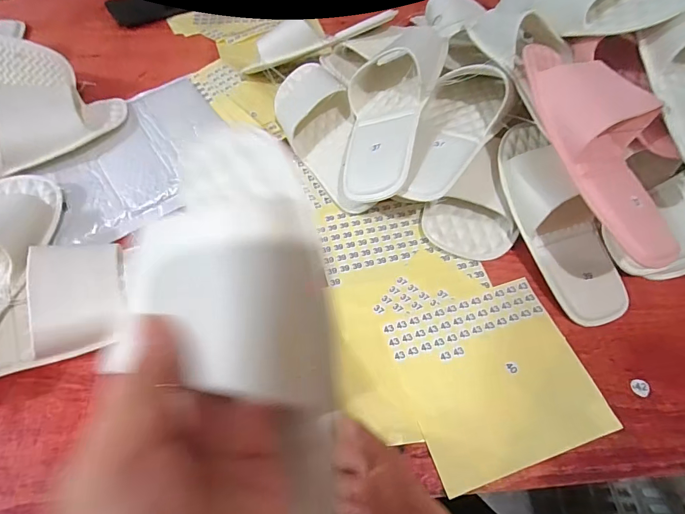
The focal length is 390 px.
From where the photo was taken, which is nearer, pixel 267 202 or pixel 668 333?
pixel 267 202

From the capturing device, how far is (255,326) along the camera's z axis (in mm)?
147

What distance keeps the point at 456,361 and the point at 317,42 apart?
1.438 ft

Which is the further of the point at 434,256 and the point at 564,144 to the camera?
the point at 434,256

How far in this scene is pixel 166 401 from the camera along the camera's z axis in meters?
0.13

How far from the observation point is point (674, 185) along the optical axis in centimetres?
42.1

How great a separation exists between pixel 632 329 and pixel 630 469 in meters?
0.13

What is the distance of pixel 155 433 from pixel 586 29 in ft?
1.66

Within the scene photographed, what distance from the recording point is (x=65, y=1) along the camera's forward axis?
2.299 ft

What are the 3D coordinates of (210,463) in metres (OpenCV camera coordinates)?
(-0.043, 0.067, 0.126)

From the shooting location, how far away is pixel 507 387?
0.36 meters

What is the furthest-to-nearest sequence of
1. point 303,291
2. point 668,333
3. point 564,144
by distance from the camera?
1. point 668,333
2. point 564,144
3. point 303,291

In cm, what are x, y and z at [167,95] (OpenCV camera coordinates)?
(-24.1, -22.2, 53.8)

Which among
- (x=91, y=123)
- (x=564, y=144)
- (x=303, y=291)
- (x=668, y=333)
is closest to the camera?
(x=303, y=291)

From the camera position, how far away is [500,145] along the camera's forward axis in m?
0.43

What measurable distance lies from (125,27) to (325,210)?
53.1cm

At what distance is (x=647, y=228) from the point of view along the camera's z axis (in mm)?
344

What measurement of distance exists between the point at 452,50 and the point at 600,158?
24.9 centimetres

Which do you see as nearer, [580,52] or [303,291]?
[303,291]

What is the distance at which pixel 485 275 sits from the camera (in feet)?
1.38

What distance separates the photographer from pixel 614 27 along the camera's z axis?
0.38 meters

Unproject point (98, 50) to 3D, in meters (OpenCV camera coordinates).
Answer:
(-0.394, -0.334, 0.629)

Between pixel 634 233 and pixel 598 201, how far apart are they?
40mm
